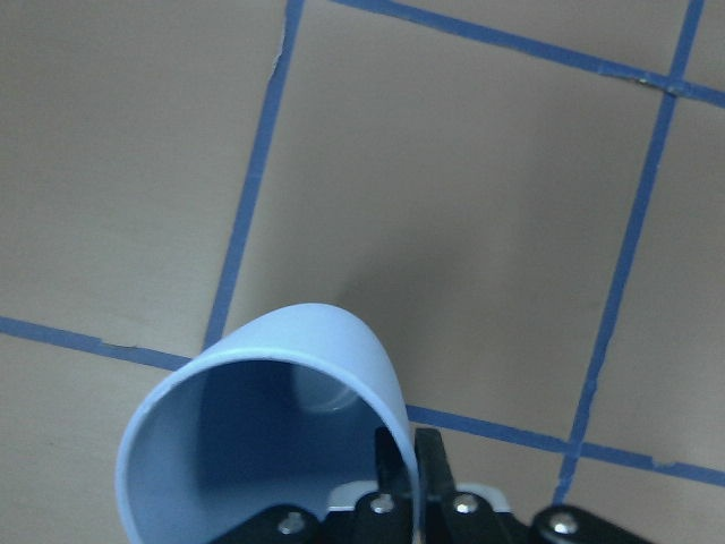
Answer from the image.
Query: Please report the distance between the lens and the point at (632, 381). (Unit: cm) Round it.
Result: About 34 cm from the camera.
Query: Which lies at a shorter distance from the camera: the point at (347, 147) or the point at (365, 374)?
Result: It's the point at (365, 374).
Query: How far off is the point at (647, 419) from whoever took this picture? (Unit: cm) Round it.
Result: Its depth is about 34 cm.
Query: Work out how far the point at (259, 421) is from the camera's viewpoint. (Unit: cm) Round it.
Result: Estimated at 22 cm.
Query: Depth estimate for the point at (513, 27), please. (Unit: cm) Round it.
Result: The depth is 33 cm.
